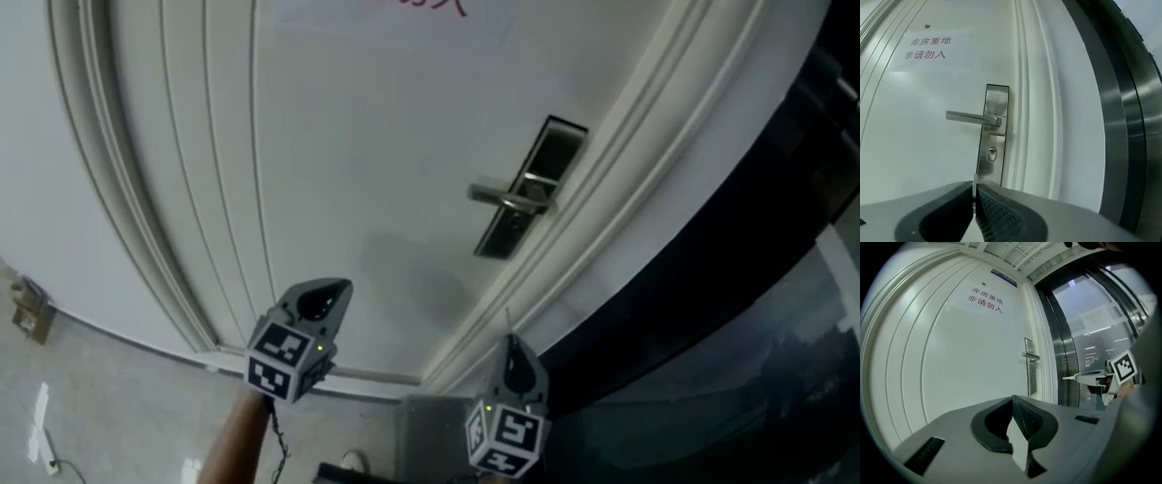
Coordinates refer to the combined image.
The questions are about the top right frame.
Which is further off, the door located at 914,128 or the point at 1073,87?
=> the point at 1073,87
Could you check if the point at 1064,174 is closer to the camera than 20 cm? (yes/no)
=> no
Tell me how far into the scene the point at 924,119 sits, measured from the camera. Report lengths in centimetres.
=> 30.9 cm
